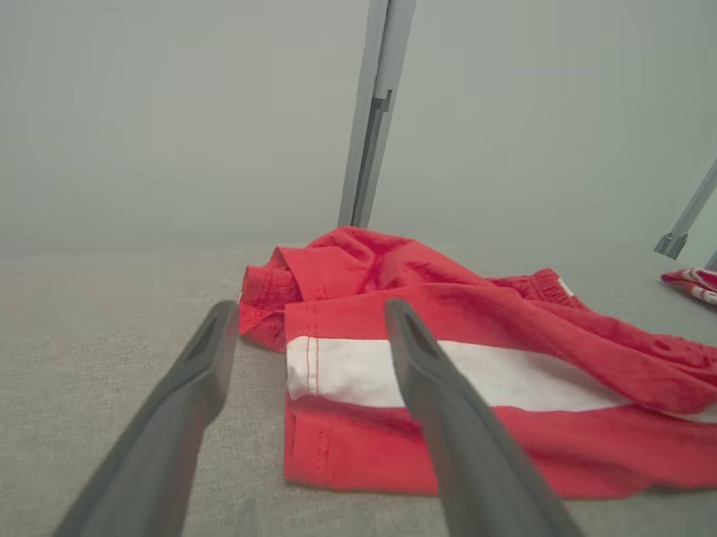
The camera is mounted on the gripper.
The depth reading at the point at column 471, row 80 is 670 millimetres.
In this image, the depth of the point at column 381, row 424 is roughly 188 millimetres.
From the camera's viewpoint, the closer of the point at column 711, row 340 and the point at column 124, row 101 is the point at column 711, row 340.
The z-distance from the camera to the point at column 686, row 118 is 891 millimetres.
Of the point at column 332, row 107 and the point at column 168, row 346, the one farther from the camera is the point at column 332, row 107.
